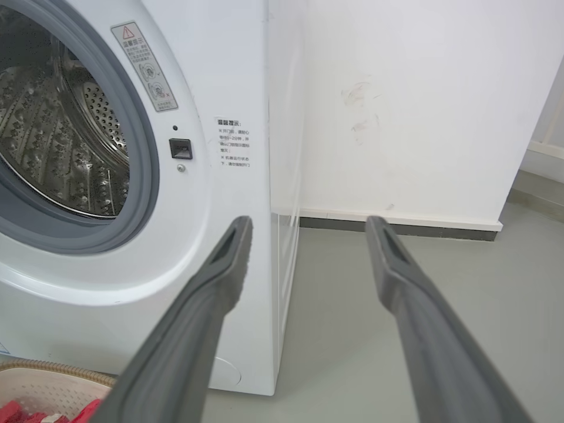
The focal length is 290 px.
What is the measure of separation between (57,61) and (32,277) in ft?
1.584

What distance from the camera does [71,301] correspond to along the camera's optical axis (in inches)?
18.10

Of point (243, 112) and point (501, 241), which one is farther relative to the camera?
point (501, 241)

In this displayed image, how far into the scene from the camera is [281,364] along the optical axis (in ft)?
1.969

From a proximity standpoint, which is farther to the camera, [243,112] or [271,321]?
[271,321]

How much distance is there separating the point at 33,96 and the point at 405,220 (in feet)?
3.319

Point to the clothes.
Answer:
(42,412)

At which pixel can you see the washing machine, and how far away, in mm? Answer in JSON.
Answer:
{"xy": [106, 147], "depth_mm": 771}

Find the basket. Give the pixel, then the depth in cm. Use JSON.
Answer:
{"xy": [30, 382], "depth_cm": 46.6}

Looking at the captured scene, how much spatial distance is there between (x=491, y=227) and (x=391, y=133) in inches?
18.22

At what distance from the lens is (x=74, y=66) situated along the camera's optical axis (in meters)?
0.662

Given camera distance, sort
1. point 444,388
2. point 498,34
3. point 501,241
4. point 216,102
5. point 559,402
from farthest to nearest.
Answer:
point 501,241 → point 498,34 → point 559,402 → point 216,102 → point 444,388

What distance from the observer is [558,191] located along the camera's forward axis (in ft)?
3.632

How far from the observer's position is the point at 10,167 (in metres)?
0.483

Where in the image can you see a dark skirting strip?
(401, 228)

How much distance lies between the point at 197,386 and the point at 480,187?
101.2cm

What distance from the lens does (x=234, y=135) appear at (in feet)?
0.929

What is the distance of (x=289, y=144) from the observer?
46.5 cm

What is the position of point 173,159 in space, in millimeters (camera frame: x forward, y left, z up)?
(330, 119, 58)

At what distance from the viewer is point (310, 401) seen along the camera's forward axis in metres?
0.534

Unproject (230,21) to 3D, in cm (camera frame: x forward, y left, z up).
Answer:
(23.5, 4.1, 15.4)
